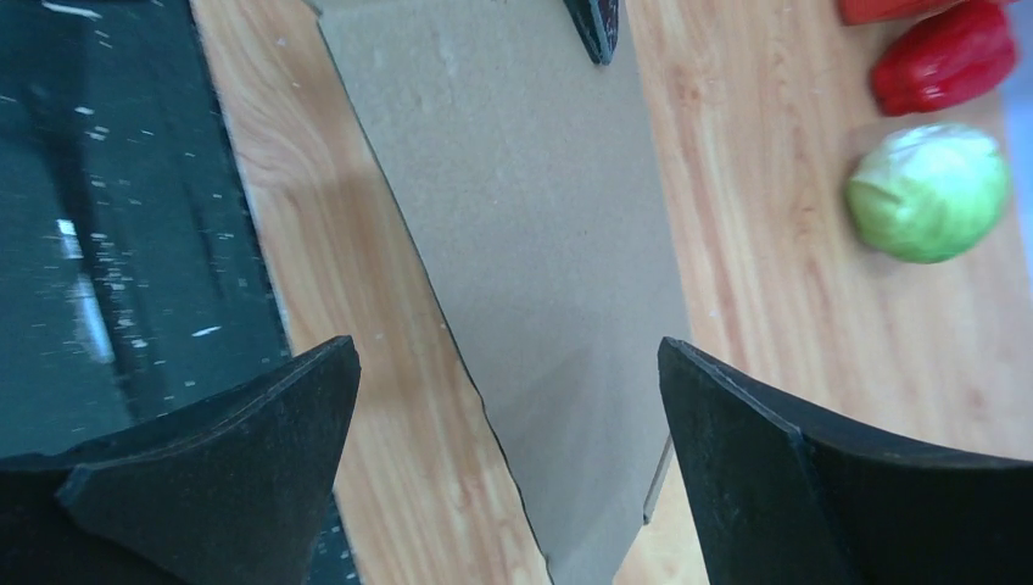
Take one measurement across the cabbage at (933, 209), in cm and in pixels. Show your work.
Actual size ~ 9.6 cm
Edges: (914, 128), (945, 260)
Apparent size = sqrt((945 - 914)**2 + (260 - 128)**2) = 136 px
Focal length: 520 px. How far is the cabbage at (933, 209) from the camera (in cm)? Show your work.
Distance from the camera = focal length * actual size / apparent size = 520 * 9.6 / 136 = 36.7 cm
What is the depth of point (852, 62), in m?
0.424
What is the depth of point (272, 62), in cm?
23.4
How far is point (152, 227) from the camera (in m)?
0.210
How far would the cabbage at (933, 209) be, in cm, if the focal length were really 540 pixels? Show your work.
Distance from the camera = focal length * actual size / apparent size = 540 * 9.6 / 136 = 38.1 cm
